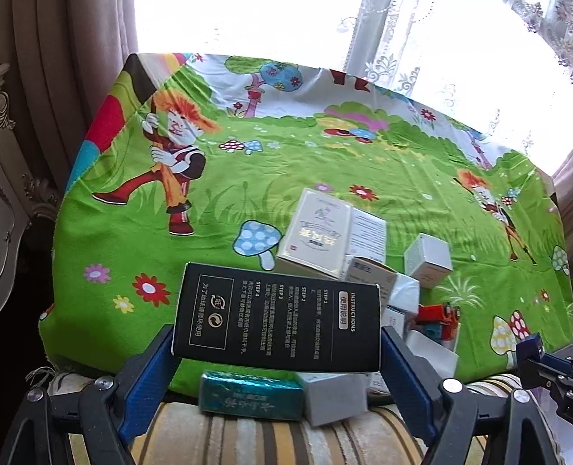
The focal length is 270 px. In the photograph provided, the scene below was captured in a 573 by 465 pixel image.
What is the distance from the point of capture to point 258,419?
0.154m

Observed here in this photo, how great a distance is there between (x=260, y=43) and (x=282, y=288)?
0.685 meters

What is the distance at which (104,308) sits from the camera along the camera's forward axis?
0.175 meters

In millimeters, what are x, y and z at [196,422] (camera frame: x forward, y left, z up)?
(140, 59, -124)

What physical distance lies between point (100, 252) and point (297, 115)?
1.436ft

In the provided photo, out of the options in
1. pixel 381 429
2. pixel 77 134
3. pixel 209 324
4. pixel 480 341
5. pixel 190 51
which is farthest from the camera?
pixel 190 51

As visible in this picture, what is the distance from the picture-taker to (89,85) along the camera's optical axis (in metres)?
0.372

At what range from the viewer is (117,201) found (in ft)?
0.796

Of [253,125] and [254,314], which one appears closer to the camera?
[254,314]

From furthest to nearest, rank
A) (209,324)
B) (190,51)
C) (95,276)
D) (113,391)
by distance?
1. (190,51)
2. (95,276)
3. (209,324)
4. (113,391)

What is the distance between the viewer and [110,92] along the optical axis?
25.3 cm

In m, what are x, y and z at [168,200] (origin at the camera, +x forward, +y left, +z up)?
(0.295, 0.135, 0.039)

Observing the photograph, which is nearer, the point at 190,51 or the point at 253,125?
the point at 253,125

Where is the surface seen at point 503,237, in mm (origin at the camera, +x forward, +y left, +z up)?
(389, -401, 0)

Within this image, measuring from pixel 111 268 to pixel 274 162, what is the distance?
0.259 meters

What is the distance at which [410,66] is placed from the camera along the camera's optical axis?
1.885 ft

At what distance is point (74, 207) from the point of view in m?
0.201

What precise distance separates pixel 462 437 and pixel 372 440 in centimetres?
13.3

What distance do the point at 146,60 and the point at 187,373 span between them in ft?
1.334

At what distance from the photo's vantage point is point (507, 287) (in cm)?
30.9

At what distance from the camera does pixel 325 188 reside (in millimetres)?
360

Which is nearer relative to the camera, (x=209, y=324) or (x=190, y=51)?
(x=209, y=324)

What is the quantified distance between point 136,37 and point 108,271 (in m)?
0.557
